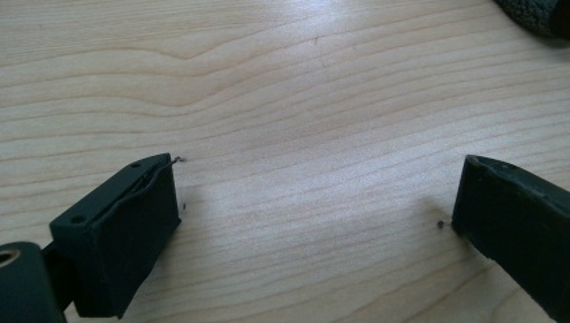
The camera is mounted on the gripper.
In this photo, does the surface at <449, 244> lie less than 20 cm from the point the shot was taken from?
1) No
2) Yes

2

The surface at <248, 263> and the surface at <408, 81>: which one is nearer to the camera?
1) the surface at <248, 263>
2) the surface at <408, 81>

1

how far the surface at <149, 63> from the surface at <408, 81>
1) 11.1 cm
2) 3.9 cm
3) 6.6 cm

1

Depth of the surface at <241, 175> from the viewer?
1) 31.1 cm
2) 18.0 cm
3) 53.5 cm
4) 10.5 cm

4

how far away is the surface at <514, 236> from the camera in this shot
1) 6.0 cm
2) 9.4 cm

1

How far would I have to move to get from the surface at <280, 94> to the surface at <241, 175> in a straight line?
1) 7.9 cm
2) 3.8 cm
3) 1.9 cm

2

